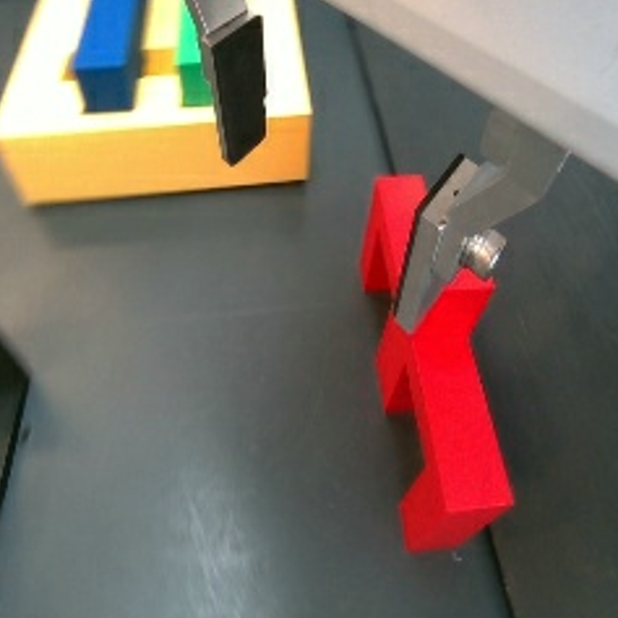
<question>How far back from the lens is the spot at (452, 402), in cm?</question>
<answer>19.6 cm, roughly.</answer>
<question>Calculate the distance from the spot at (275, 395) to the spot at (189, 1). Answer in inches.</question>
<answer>They're about 7.0 in apart.</answer>
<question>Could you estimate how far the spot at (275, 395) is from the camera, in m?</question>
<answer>I'd estimate 0.265 m.</answer>
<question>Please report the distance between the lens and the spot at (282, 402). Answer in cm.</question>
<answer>It's roughly 26.3 cm from the lens.</answer>
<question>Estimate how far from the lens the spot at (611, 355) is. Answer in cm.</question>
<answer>20.9 cm or so.</answer>
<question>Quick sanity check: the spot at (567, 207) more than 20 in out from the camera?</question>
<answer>No.</answer>
